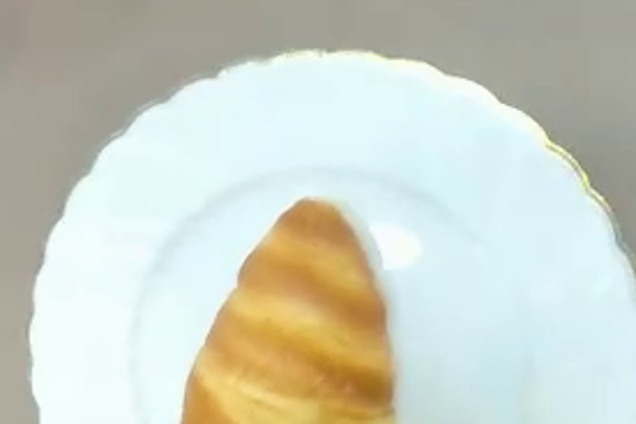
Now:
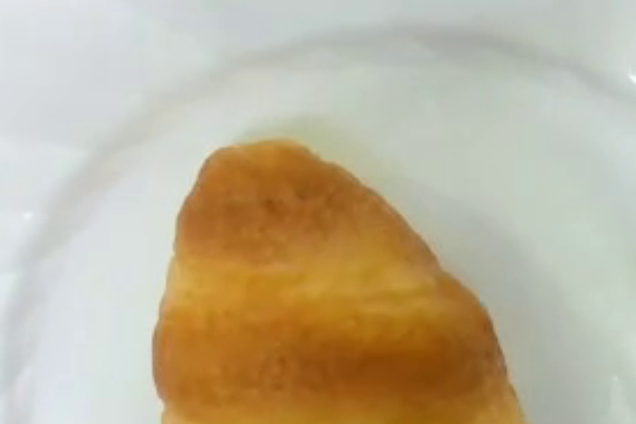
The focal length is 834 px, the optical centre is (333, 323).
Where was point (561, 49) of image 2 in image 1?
[452, 206]
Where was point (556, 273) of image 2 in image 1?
[423, 307]
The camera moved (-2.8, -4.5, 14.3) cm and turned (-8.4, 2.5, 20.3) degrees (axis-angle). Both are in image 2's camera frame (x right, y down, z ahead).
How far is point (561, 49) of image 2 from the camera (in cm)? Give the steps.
Match in image 1: (452, 206)
Lens distortion: too large to triangulate
Depth ≈ 11.4 cm
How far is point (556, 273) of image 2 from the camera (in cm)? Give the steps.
Match in image 1: (423, 307)
Lens distortion: small
With the camera's turn undone = (423, 307) rotated by (8.4, -2.5, -20.3) degrees = (355, 162)
Shift in x = 355 − 556 = -201 px
Pixels from centre = 355 − 333 = 22 px
Depth = (focal length × move right − pixels from centre × move ahead) ÷ shift = (834 × (-2.8) − 22 × 14.3) ÷ (-201) = (-2335.2 − 314.6) ÷ (-201) = -2649.8 ÷ (-201) = 13.2 cm
